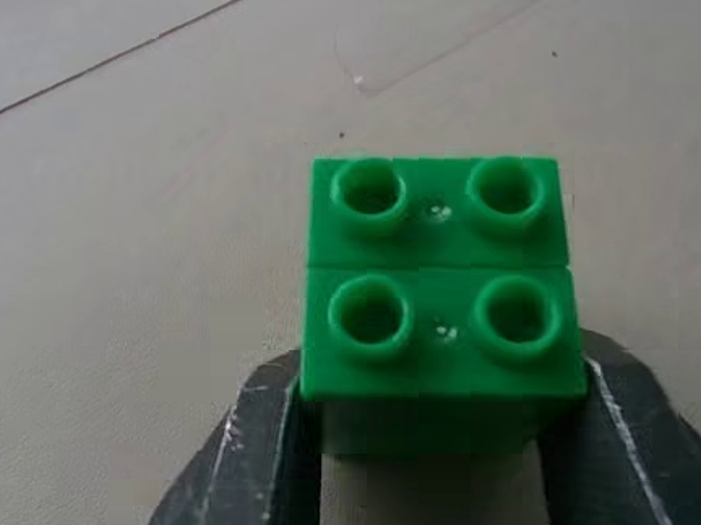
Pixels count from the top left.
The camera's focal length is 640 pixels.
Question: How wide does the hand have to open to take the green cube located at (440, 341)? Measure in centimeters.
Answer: Around 3.3 cm

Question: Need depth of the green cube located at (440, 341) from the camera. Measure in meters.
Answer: Around 0.077 m

